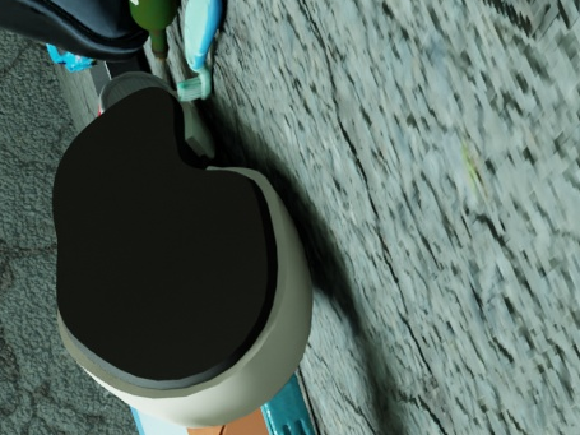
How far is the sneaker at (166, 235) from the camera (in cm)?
57.4
